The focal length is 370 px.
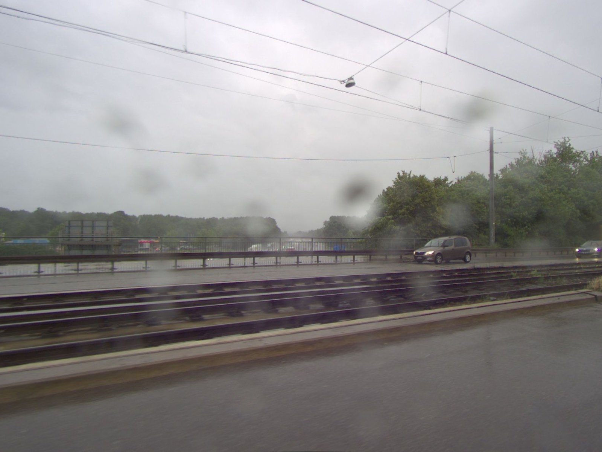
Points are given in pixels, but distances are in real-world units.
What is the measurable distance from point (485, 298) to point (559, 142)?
217 feet

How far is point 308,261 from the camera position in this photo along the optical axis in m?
20.3

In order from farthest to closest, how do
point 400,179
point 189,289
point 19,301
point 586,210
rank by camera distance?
point 586,210 > point 400,179 > point 189,289 > point 19,301

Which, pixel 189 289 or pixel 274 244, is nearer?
pixel 189 289

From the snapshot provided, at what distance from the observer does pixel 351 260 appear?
21914 mm

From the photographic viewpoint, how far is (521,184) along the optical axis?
4140 centimetres

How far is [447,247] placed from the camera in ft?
72.8

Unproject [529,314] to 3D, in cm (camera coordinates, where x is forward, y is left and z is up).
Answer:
(680, -428, -159)

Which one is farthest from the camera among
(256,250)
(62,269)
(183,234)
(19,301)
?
(183,234)

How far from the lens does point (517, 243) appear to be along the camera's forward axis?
3780 cm

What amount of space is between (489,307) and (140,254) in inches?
589

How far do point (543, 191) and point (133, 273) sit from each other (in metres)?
46.7

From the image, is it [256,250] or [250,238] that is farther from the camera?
[250,238]

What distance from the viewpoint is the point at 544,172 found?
53.6 m

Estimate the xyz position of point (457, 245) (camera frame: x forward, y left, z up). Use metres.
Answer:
(22.67, -9.74, -1.16)

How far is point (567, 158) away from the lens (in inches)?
2374

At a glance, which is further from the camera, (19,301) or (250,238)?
(250,238)

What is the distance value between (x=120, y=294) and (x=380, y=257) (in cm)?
1719

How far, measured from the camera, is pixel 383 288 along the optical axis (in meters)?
8.60

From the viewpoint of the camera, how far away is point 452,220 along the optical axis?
3674 cm

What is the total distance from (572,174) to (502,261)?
4512cm

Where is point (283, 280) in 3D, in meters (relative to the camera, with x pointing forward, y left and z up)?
(10.70, 0.50, -1.52)

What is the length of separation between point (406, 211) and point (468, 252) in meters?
12.6
